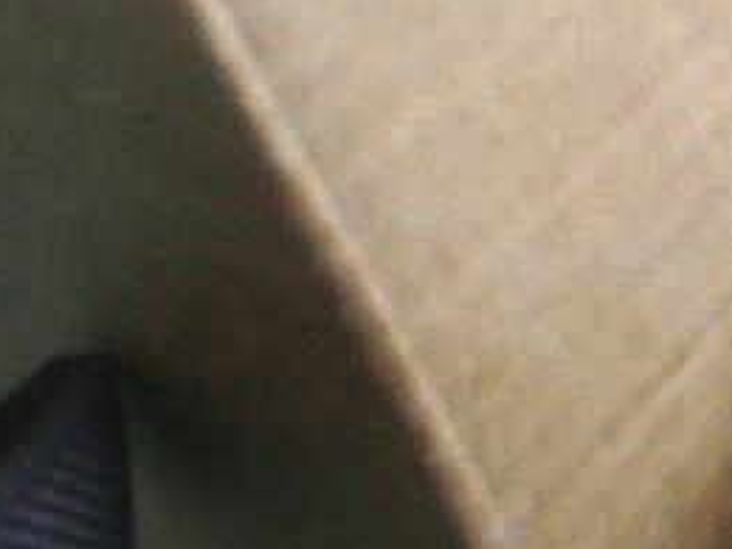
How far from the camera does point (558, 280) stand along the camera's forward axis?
0.105 meters

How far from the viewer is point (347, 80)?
0.092 meters

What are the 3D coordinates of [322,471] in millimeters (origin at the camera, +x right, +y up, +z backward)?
(-3, -15, -111)

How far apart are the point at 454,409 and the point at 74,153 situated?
0.114 ft

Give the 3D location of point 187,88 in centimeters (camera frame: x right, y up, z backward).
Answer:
(-1.2, 1.2, -9.0)

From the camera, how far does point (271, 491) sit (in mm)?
120

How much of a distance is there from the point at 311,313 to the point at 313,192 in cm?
1.0

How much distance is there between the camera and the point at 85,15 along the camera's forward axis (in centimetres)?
9.4

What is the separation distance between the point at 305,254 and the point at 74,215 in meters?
0.028

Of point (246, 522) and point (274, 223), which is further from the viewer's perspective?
point (246, 522)

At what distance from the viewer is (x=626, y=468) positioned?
0.111 meters

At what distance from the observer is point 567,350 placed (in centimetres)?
10.6

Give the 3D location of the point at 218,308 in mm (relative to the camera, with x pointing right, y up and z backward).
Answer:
(-11, -2, -106)

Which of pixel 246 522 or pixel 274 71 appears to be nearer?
pixel 274 71

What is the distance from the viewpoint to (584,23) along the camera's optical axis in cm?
10.7

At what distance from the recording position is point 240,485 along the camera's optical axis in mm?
123

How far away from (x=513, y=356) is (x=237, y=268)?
0.021 meters

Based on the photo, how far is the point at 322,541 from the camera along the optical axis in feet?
0.390

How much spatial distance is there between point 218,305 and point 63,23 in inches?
0.94

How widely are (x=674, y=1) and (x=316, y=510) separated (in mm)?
51
